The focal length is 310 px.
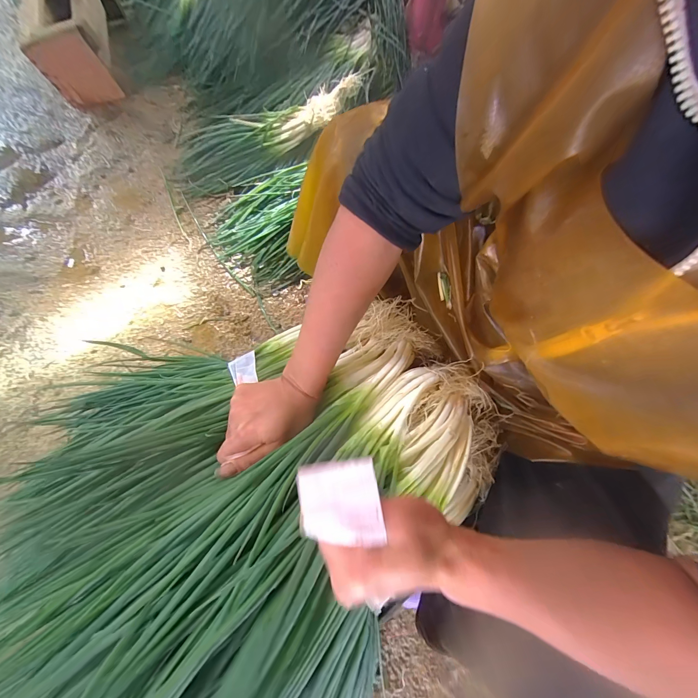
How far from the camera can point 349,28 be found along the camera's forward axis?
2.601ft

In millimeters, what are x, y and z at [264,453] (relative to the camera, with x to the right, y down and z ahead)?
(-84, 103, 308)

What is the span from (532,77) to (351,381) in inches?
11.61

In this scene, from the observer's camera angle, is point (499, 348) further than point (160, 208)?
No

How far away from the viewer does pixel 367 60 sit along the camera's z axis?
0.756 meters

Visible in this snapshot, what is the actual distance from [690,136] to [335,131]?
32.4 centimetres

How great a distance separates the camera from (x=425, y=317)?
0.455 metres

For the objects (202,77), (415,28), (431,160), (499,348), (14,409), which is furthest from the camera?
(202,77)

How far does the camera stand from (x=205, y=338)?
2.442ft

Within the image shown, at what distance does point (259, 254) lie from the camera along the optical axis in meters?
0.767

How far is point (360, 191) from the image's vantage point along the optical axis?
26.3 centimetres

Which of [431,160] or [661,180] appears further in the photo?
[431,160]

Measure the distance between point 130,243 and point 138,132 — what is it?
1.210 feet

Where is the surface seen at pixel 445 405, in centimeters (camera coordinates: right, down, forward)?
(11.3, 6.7, 36.5)

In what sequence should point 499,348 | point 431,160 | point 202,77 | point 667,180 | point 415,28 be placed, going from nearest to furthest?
point 667,180
point 431,160
point 499,348
point 415,28
point 202,77

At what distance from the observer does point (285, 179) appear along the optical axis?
751mm

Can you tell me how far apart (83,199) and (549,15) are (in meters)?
1.100

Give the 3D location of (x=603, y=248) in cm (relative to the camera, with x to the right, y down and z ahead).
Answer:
(13.1, -5.2, 16.0)

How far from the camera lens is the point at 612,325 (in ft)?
0.566

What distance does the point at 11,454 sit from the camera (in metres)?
0.682

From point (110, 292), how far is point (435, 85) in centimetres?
86.3

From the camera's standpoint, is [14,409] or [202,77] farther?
[202,77]

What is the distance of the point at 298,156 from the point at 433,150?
69.2 centimetres
